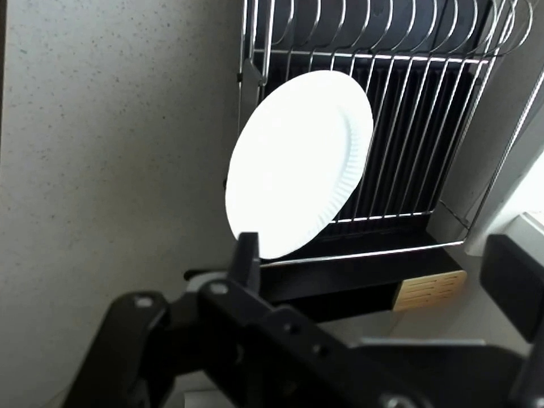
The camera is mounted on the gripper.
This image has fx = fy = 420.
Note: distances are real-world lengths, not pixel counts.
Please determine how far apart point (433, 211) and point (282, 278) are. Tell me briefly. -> The distance separating point (433, 211) and point (282, 278) is roughly 27.1 cm.
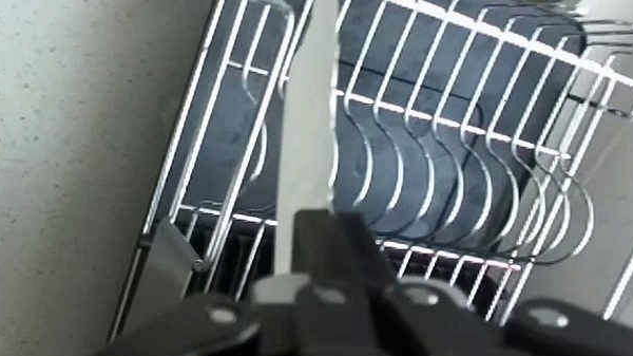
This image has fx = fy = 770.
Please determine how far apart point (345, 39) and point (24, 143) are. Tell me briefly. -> The distance separating point (345, 39) and point (24, 143) is roughly 23.2 cm.
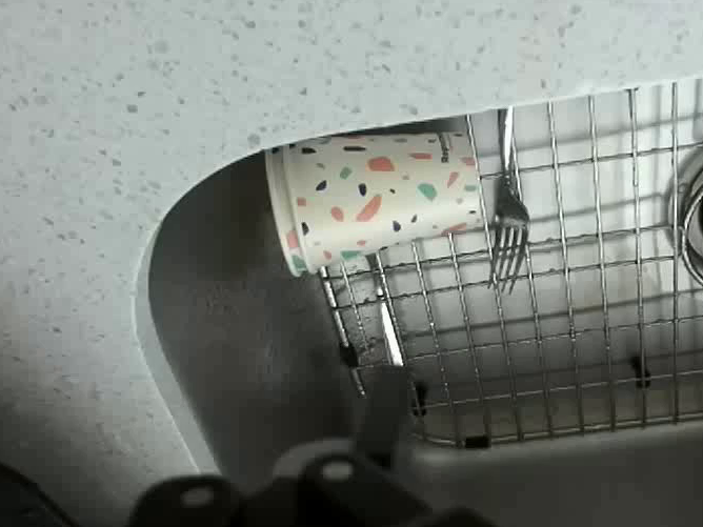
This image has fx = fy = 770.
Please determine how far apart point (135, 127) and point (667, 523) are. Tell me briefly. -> The distance separating point (135, 127) and point (667, 523) is roughly 46.9 cm.
